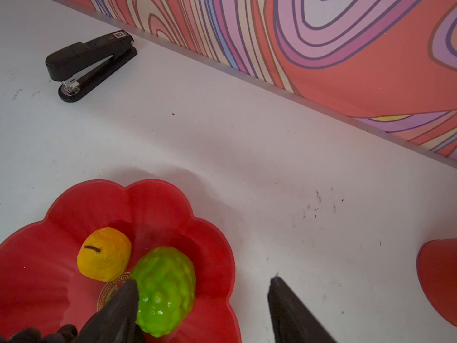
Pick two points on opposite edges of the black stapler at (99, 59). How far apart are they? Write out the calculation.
True size ≈ 14.2 cm
Endpoints: (56, 80), (132, 45)
Apparent size = sqrt((132 - 56)^2 + (80 - 45)^2) = 84 px
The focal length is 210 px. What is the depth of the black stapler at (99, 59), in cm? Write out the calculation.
Depth = focal length * true size / apparent size = 210 * 14.2 / 84 = 35.5 cm
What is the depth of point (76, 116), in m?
0.33
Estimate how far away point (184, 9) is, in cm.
38.1
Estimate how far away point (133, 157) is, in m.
0.32
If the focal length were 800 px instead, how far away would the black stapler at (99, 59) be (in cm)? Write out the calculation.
Depth = focal length * true size / apparent size = 800 * 14.2 / 84 = 135.2 cm
